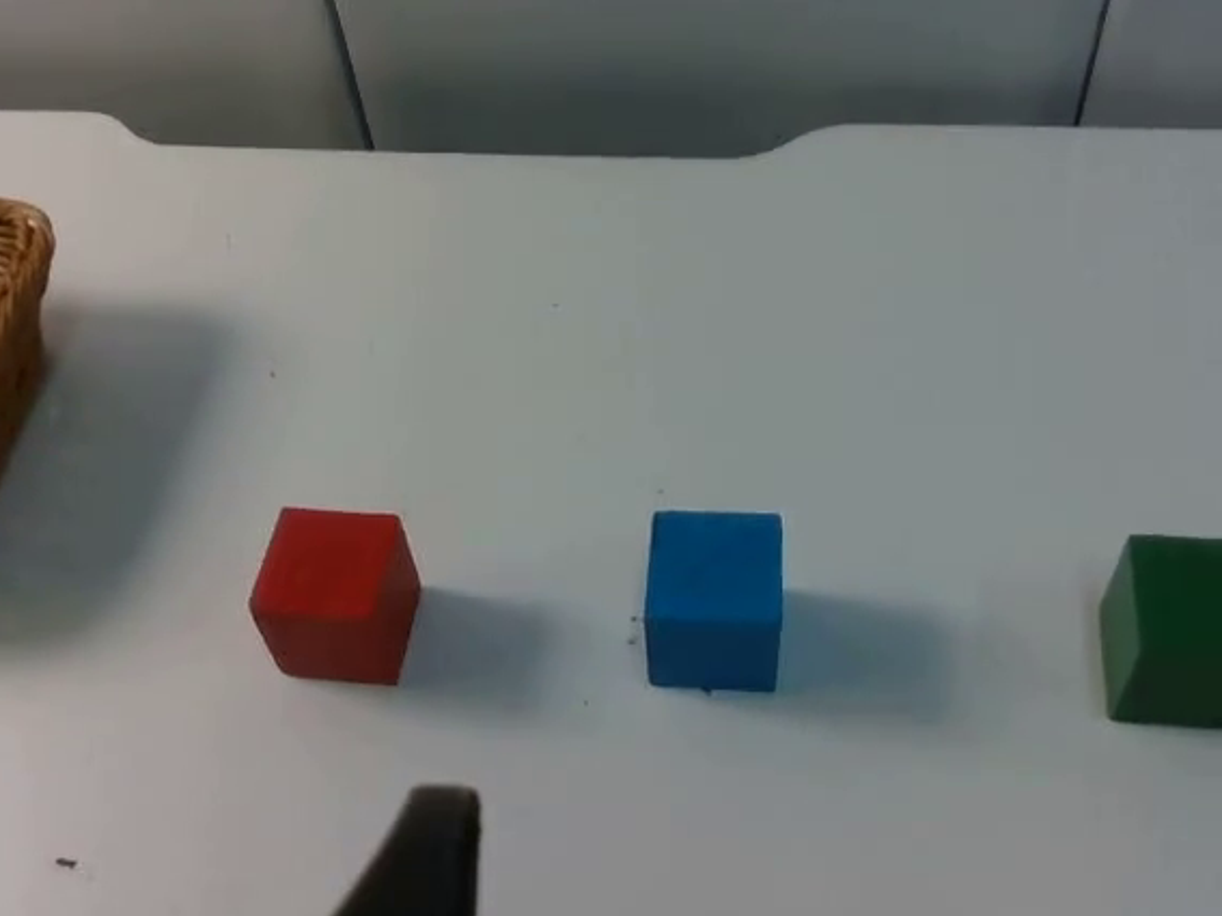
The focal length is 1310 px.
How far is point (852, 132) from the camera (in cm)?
70.0
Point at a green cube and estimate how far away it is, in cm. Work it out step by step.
Location: (1162, 630)
Edges: (1160, 535), (1160, 725)
Span in the image = 725 - 535 = 190 px
Actual span: about 6.8 cm
Distance = focal length * actual span / span in the image = 1310 * 6.8 / 190 = 46.9 cm
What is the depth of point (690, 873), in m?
0.466
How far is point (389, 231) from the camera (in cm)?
69.8
